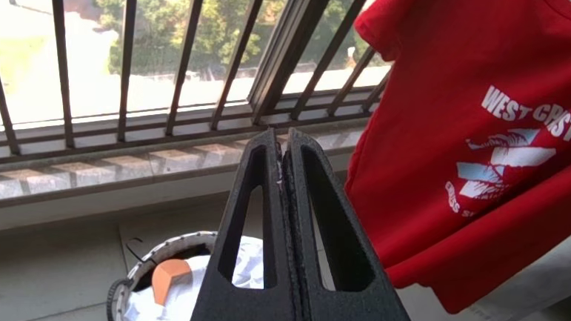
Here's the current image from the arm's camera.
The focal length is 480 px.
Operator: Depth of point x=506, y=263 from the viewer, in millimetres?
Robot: 674 millimetres
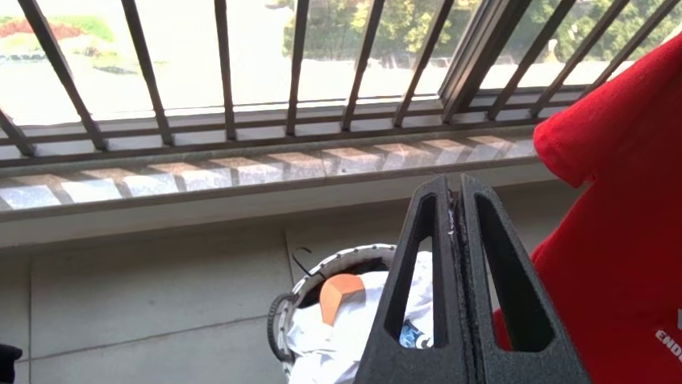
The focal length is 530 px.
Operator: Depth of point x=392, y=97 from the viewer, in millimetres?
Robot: 1182 millimetres
